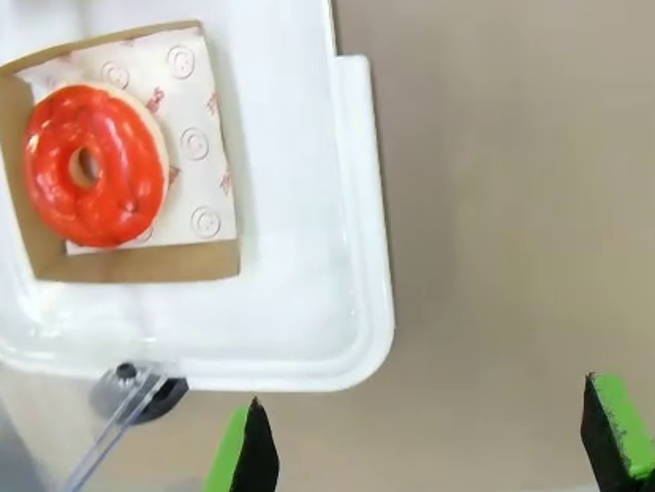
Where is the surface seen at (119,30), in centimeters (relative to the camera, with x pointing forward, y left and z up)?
(26.7, 10.8, 10.9)

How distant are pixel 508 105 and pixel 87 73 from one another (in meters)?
0.230

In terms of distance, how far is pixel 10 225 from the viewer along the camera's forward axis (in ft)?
1.158

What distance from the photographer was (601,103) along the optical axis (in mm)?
265

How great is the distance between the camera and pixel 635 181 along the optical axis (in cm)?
27.6

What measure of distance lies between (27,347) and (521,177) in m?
0.348

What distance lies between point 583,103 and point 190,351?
267 mm

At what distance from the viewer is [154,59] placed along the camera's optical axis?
28.6 cm

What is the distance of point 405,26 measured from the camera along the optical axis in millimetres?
270

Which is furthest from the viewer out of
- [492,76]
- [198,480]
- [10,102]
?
[198,480]

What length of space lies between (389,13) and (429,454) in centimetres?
27.5

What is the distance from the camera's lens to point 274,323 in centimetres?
33.1

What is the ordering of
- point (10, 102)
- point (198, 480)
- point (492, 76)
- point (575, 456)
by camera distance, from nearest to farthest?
1. point (492, 76)
2. point (10, 102)
3. point (575, 456)
4. point (198, 480)

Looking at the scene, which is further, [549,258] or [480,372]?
[480,372]

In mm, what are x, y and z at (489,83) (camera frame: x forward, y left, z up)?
(272, -81, 82)

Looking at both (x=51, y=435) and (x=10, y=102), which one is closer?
(x=10, y=102)

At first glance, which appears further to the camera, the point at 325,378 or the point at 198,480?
the point at 198,480

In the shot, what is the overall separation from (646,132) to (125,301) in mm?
323

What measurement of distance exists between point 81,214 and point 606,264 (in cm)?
29.2

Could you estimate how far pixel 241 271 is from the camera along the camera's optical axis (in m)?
0.327

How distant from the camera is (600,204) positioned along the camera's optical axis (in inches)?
11.19

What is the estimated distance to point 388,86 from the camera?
28.2cm

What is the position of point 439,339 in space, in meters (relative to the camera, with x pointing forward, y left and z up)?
(0.329, -0.065, -0.055)
